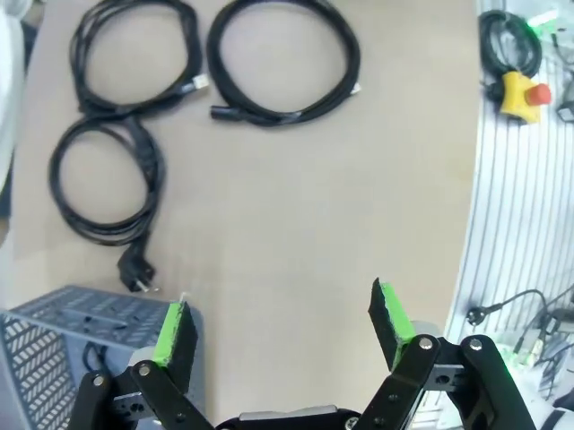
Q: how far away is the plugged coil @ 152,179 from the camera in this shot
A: 12.6 inches
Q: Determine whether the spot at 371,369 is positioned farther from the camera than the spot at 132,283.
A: yes
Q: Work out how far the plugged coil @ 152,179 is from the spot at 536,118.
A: 23.7 inches
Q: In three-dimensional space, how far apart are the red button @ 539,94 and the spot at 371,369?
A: 19.5 inches
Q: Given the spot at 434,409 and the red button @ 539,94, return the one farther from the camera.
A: the spot at 434,409
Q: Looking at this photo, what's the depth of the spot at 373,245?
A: 13.9 inches
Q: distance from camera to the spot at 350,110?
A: 13.2 inches
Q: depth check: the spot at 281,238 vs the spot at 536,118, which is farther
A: the spot at 536,118
